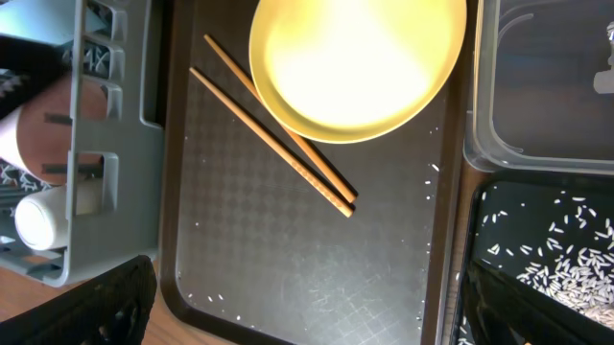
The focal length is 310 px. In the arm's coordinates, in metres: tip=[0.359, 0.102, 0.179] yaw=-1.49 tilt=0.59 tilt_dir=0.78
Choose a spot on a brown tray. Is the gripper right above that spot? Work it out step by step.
Brown tray: at (320, 281)
Spot straight below the gripper: (391, 215)
Gap right in the picture ≈ -0.064 m
Gap up in the picture ≈ -0.066 m
Picture right, in the arm's axes = (cos(yaw), sin(yaw)) = (cos(-1.49), sin(-1.49)) = (0.081, -0.997)
Picture up, in the arm's axes = (-sin(yaw), cos(yaw)) = (0.997, 0.081)
Move = gap right × picture right + gap up × picture up = -0.064 × (0.081, -0.997) + (-0.066) × (0.997, 0.081) = (-0.071, 0.058) m
Goal = tip + move = (0.359, 0.102) + (-0.071, 0.058) = (0.288, 0.160) m
Length of the move = √((-0.071)² + 0.058²) = 0.092 m
Lined up (within 0.02 m)? 0.092 ≥ 0.02, so no
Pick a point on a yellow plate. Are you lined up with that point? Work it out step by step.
Yellow plate: at (352, 57)
Spot straight below the gripper: (391, 215)
Gap right in the picture ≈ -0.034 m
Gap up in the picture ≈ 0.138 m
Picture right, in the arm's axes = (cos(yaw), sin(yaw)) = (cos(-1.49), sin(-1.49)) = (0.081, -0.997)
Picture up, in the arm's axes = (-sin(yaw), cos(yaw)) = (0.997, 0.081)
Move = gap right × picture right + gap up × picture up = -0.034 × (0.081, -0.997) + 0.138 × (0.997, 0.081) = (0.135, 0.045) m
Goal = tip + move = (0.359, 0.102) + (0.135, 0.045) = (0.494, 0.147) m
Length of the move = √(0.135² + 0.045²) = 0.142 m
Lined up (within 0.02 m)? 0.142 ≥ 0.02, so no
